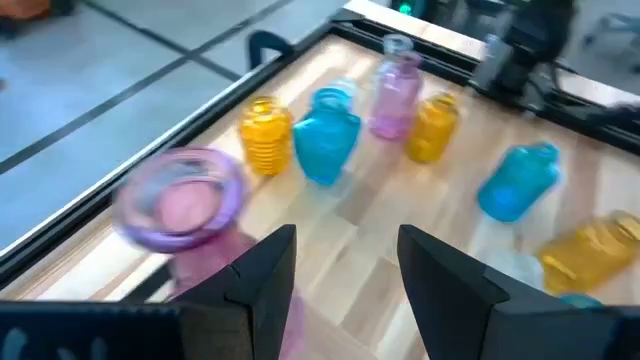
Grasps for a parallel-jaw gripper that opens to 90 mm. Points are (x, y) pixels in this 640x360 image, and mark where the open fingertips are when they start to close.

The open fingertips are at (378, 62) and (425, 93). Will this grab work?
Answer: No

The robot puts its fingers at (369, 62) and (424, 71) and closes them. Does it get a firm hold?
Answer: Yes

